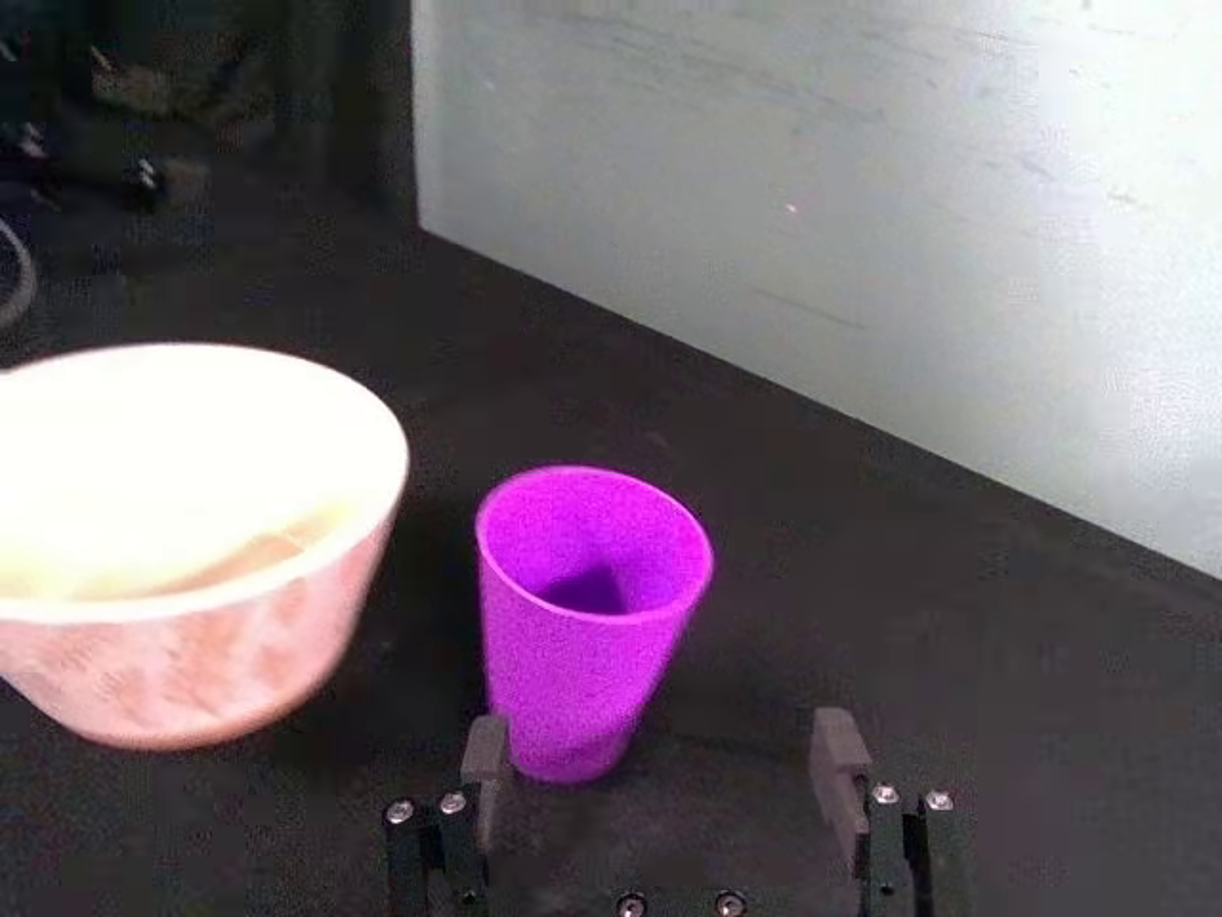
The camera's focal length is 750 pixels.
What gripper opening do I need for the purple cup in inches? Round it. I'd put it at 2 in.
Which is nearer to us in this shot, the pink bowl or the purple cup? The pink bowl, I think.
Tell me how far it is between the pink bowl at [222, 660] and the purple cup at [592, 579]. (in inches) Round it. I get 4 in.
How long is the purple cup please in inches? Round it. About 4 in.
